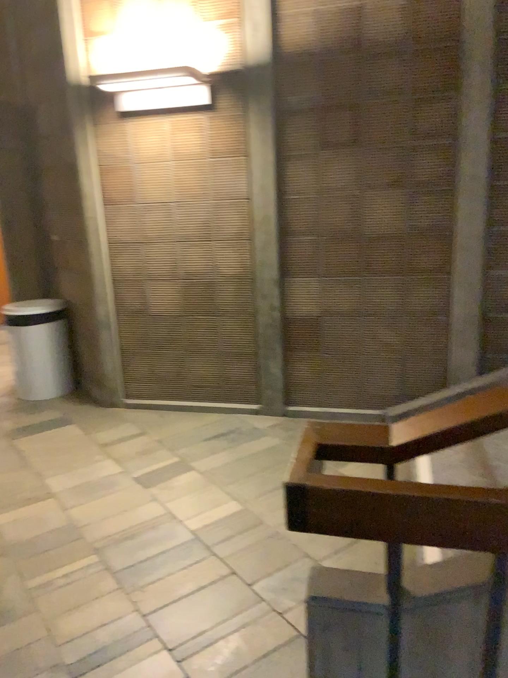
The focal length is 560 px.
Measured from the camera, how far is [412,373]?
3.55 meters

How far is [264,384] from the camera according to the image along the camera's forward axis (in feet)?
12.6

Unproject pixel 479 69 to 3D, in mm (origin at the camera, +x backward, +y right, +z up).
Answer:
(-3018, 1213, 1408)

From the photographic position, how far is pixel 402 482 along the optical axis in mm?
1126

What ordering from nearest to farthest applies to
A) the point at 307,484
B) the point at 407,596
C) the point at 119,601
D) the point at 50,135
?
the point at 307,484 → the point at 407,596 → the point at 119,601 → the point at 50,135

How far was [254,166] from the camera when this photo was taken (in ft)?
11.4

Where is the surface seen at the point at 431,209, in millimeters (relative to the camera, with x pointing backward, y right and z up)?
(-3285, 1042, 714)

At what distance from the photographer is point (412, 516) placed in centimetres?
109

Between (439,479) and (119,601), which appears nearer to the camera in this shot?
(119,601)

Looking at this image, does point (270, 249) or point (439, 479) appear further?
point (270, 249)

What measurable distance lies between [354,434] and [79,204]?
307 cm

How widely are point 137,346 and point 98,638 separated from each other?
7.46 feet

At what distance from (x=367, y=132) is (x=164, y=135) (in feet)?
4.16

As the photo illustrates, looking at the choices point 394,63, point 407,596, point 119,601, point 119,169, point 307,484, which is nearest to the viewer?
point 307,484

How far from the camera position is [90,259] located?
157 inches

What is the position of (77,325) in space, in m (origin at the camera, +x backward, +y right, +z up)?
(-4.36, -1.36, 0.04)

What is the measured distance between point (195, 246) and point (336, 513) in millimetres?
2773

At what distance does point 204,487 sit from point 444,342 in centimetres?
169

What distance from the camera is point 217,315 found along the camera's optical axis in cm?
380

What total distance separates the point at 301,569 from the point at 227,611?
0.37 m

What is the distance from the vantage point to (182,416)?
12.9ft

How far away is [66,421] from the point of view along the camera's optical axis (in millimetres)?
3961

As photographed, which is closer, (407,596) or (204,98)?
(407,596)
